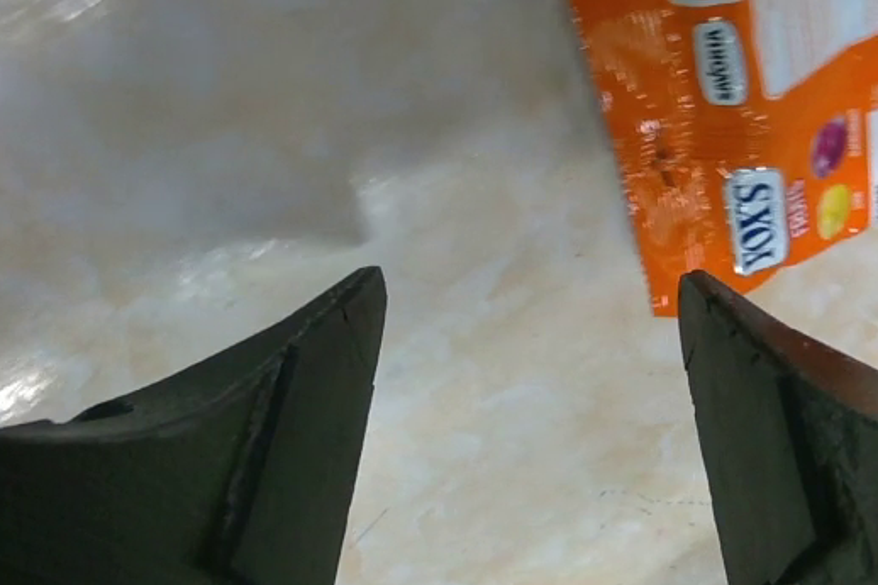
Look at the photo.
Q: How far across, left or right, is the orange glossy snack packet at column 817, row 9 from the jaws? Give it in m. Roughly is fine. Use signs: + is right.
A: +0.06
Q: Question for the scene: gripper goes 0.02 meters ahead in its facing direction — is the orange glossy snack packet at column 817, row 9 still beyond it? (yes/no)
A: Yes
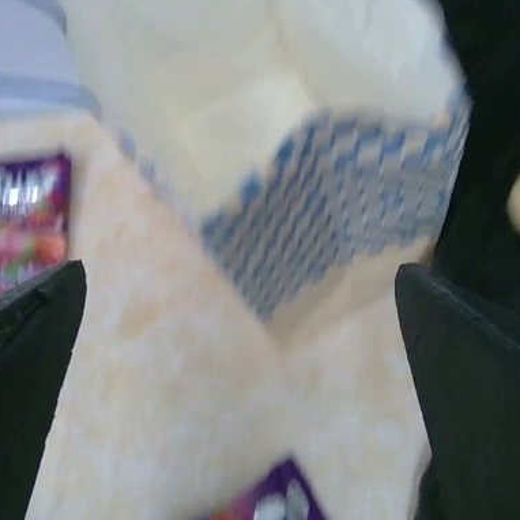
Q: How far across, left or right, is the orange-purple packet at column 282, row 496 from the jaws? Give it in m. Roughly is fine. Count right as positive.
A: +0.03
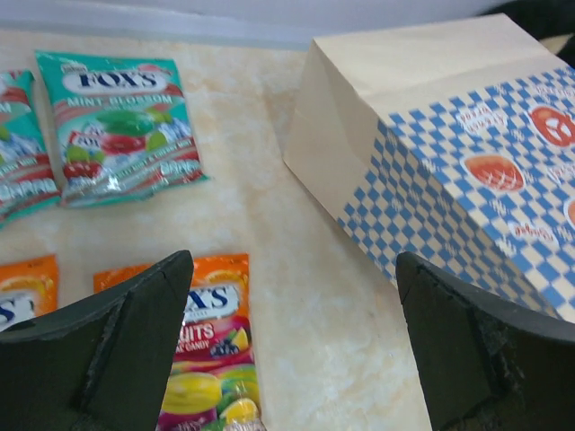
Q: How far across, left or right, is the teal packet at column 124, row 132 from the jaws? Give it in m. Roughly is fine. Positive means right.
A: -0.16
